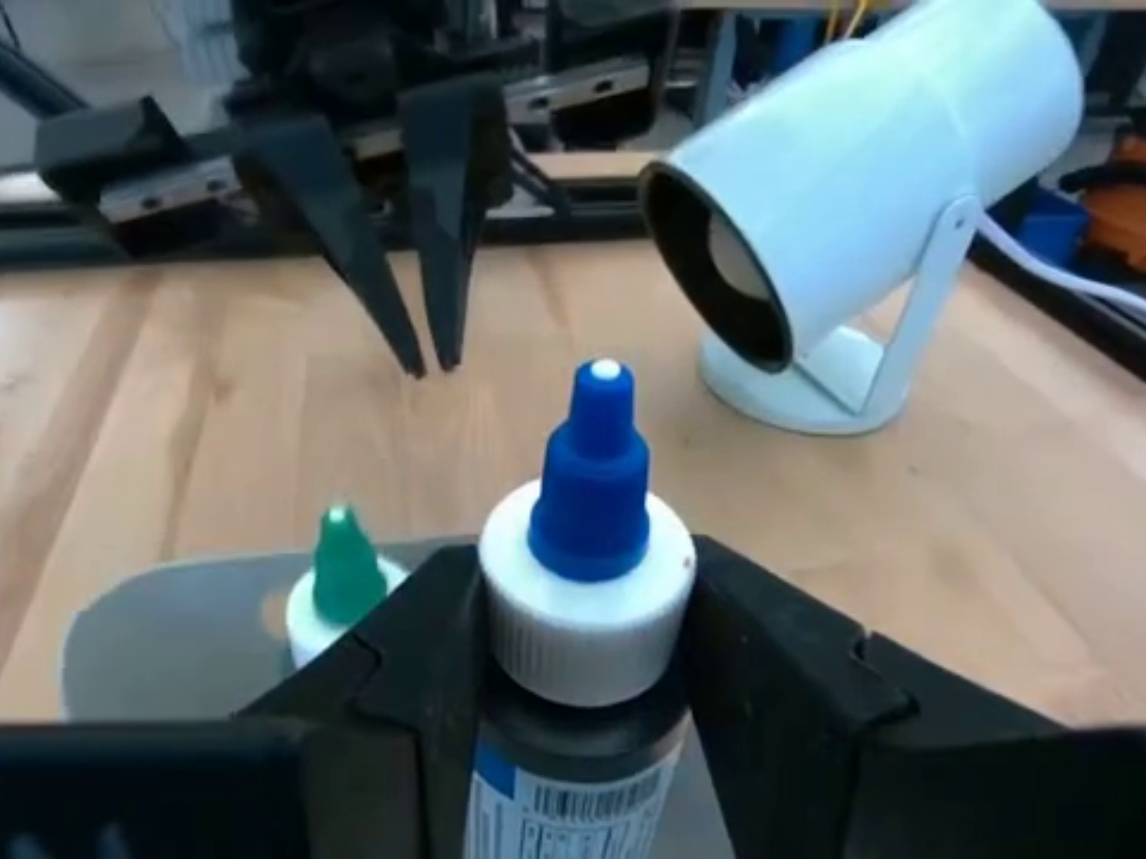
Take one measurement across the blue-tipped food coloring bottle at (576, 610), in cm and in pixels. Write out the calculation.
Actual size ≈ 2.2 cm
Edges: (492, 606), (680, 615)
Apparent size = √((680 - 492)² + (615 - 606)²) = 188 px
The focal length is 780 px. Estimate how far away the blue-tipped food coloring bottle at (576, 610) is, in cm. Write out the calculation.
Depth = focal length × actual size / apparent size = 780 × 2.2 / 188 = 9.1 cm
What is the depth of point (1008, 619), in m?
0.281
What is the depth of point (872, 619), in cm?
28.1
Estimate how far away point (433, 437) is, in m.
0.360
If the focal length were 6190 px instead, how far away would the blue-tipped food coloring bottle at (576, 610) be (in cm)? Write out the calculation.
Depth = focal length × actual size / apparent size = 6190 × 2.2 / 188 = 72.4 cm
